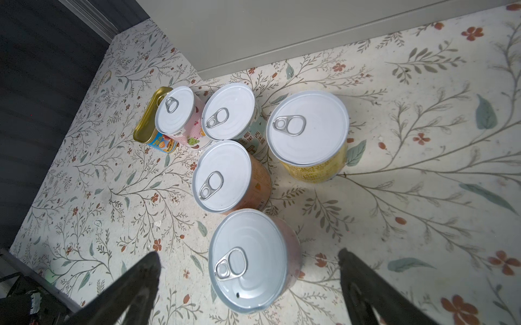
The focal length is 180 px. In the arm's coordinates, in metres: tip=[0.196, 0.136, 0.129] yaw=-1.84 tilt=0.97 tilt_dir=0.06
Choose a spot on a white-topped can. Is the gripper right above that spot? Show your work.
White-topped can: pixel (254, 251)
Spot straight below the gripper: (281, 256)
Gap right in the picture ≈ -0.024 m
Gap up in the picture ≈ 0.004 m
Picture right, in the arm's axes = (cos(yaw), sin(yaw)) = (cos(-1.84), sin(-1.84)) = (-0.266, -0.964)
Picture up, in the arm's axes = (-sin(yaw), cos(yaw)) = (0.964, -0.266)
Move = gap right × picture right + gap up × picture up = -0.024 × (-0.266, -0.964) + 0.004 × (0.964, -0.266) = (0.010, 0.022) m
Goal = tip + move = (0.196, 0.136) + (0.010, 0.022) = (0.206, 0.158) m
Length of the move = √(0.010² + 0.022²) = 0.024 m
Lined up (within 0.02 m)? 0.024 ≥ 0.02, so no
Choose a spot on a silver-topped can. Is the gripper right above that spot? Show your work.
Silver-topped can: pixel (230, 178)
Spot straight below the gripper: (281, 256)
Gap right in the picture ≈ -0.048 m
Gap up in the picture ≈ 0.067 m
Picture right, in the arm's axes = (cos(yaw), sin(yaw)) = (cos(-1.84), sin(-1.84)) = (-0.266, -0.964)
Picture up, in the arm's axes = (-sin(yaw), cos(yaw)) = (0.964, -0.266)
Move = gap right × picture right + gap up × picture up = -0.048 × (-0.266, -0.964) + 0.067 × (0.964, -0.266) = (0.077, 0.028) m
Goal = tip + move = (0.196, 0.136) + (0.077, 0.028) = (0.273, 0.164) m
Length of the move = √(0.077² + 0.028²) = 0.082 m
Lined up (within 0.02 m)? 0.082 ≥ 0.02, so no
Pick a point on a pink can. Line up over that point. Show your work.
Pink can: pixel (180, 110)
Spot straight below the gripper: (281, 256)
Gap right in the picture ≈ -0.137 m
Gap up in the picture ≈ 0.176 m
Picture right, in the arm's axes = (cos(yaw), sin(yaw)) = (cos(-1.84), sin(-1.84)) = (-0.266, -0.964)
Picture up, in the arm's axes = (-sin(yaw), cos(yaw)) = (0.964, -0.266)
Move = gap right × picture right + gap up × picture up = -0.137 × (-0.266, -0.964) + 0.176 × (0.964, -0.266) = (0.206, 0.085) m
Goal = tip + move = (0.196, 0.136) + (0.206, 0.085) = (0.402, 0.221) m
Length of the move = √(0.206² + 0.085²) = 0.223 m
Lined up already (within 0.02 m)? 0.223 ≥ 0.02, so no
